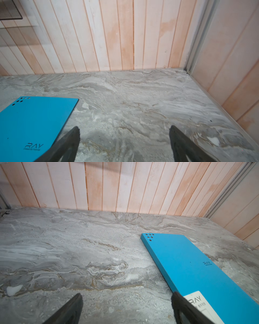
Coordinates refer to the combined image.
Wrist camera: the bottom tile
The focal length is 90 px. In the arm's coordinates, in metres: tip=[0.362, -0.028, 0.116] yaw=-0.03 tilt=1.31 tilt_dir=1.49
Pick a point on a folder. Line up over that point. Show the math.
Folder: at (196, 268)
Where the gripper would land: (115, 322)
Offset right in the picture: about 0.235 m
Offset up in the picture: about 0.121 m
Picture right, in the arm's axes = (cos(yaw), sin(yaw)) = (cos(-0.03), sin(-0.03)) = (1.000, -0.030)
Picture up, in the arm's axes = (-sin(yaw), cos(yaw)) = (0.030, 1.000)
Move = offset right * picture right + offset up * picture up = 0.235 * (1.000, -0.030) + 0.121 * (0.030, 1.000) = (0.239, 0.114) m
New position = tip + move = (0.362, -0.028) + (0.239, 0.114) = (0.601, 0.086) m
Distance to move = sqrt(0.239^2 + 0.114^2) = 0.265 m
Lined up to begin with (within 0.02 m)? 0.265 >= 0.02, so no
